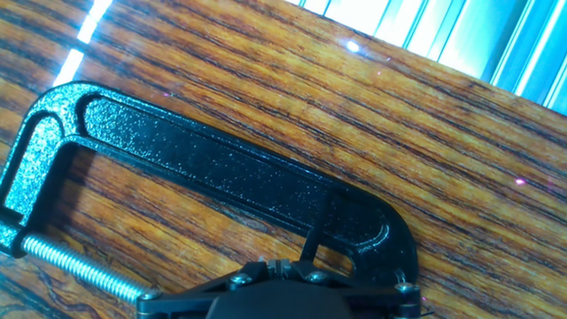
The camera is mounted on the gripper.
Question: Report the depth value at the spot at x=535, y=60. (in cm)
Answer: 27.6 cm.

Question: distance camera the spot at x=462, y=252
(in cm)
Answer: 27.8 cm.

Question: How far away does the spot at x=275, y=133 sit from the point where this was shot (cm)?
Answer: 28.9 cm.

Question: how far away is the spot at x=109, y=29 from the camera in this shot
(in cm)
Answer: 29.9 cm.

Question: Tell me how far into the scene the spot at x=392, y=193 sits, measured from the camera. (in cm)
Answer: 28.2 cm.

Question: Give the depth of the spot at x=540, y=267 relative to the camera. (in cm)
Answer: 27.4 cm.

